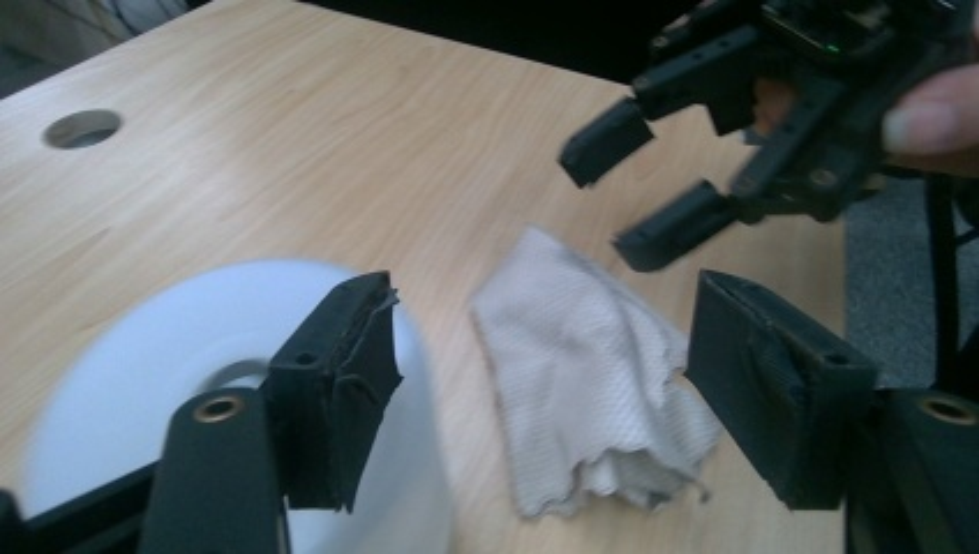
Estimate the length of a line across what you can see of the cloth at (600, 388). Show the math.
True span ≈ 12.9 cm
Edges: (567, 247), (626, 499)
Span in the image = √((626 − 567)² + (499 − 247)²) = 259 px
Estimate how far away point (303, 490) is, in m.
0.070
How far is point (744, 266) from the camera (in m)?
0.299
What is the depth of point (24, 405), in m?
0.228
